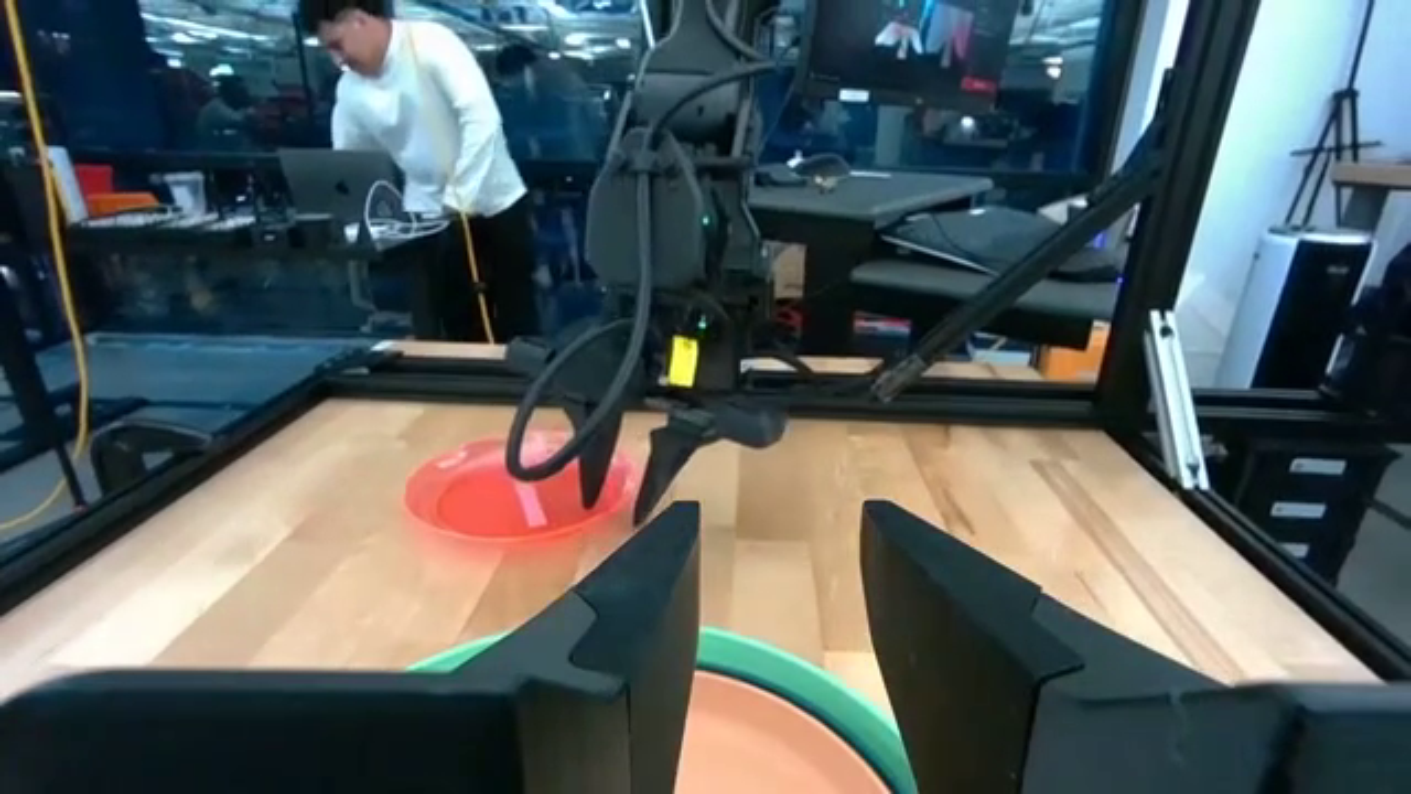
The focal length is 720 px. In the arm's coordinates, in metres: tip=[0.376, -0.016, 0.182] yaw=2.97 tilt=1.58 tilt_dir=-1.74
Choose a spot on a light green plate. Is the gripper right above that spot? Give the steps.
Light green plate: at (737, 658)
Where the gripper would land: below the image
Error right in the image ≈ 0.004 m
Error up in the image ≈ 0.134 m
Image right, in the arm's axes = (cos(yaw), sin(yaw)) = (cos(2.97), sin(2.97)) = (-0.985, 0.171)
Image up, in the arm's axes = (-sin(yaw), cos(yaw)) = (-0.171, -0.985)
Move = error right × image right + error up × image up = 0.004 × (-0.985, 0.171) + 0.134 × (-0.171, -0.985) = (-0.027, -0.131) m
Target = tip + move = (0.376, -0.016) + (-0.027, -0.131) = (0.349, -0.147) m
Distance to move = √((-0.027)² + (-0.131)²) = 0.134 m
Lined up (within 0.02 m)? 0.134 ≥ 0.02, so no
